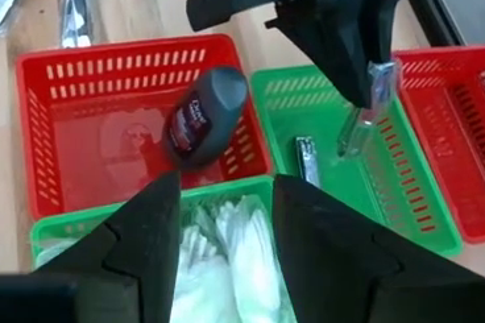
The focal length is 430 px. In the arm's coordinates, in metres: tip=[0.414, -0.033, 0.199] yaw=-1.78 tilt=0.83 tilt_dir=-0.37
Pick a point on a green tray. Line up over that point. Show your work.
Green tray: pixel (384, 183)
Spot straight below the gripper: (146, 272)
Offset right in the picture ≈ 0.184 m
Offset up in the picture ≈ 0.070 m
Picture right, in the arm's axes = (cos(yaw), sin(yaw)) = (cos(-1.78), sin(-1.78)) = (-0.208, -0.978)
Picture up, in the arm's axes = (-sin(yaw), cos(yaw)) = (0.978, -0.208)
Move = offset right × picture right + offset up × picture up = 0.184 × (-0.208, -0.978) + 0.070 × (0.978, -0.208) = (0.030, -0.195) m
Goal = tip + move = (0.414, -0.033) + (0.030, -0.195) = (0.444, -0.228) m
Distance to move = √(0.030² + (-0.195)²) = 0.197 m
Lined up to begin with (within 0.02 m)? 0.197 ≥ 0.02, so no
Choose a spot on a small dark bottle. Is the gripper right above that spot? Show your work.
Small dark bottle: pixel (202, 120)
Spot straight below the gripper: (146, 272)
Offset right in the picture ≈ 0.020 m
Offset up in the picture ≈ 0.076 m
Picture right, in the arm's axes = (cos(yaw), sin(yaw)) = (cos(-1.78), sin(-1.78)) = (-0.208, -0.978)
Picture up, in the arm's axes = (-sin(yaw), cos(yaw)) = (0.978, -0.208)
Move = offset right × picture right + offset up × picture up = 0.020 × (-0.208, -0.978) + 0.076 × (0.978, -0.208) = (0.070, -0.035) m
Goal = tip + move = (0.414, -0.033) + (0.070, -0.035) = (0.484, -0.068) m
Distance to move = √(0.070² + (-0.035)²) = 0.078 m
Lined up (within 0.02 m)? 0.078 ≥ 0.02, so no
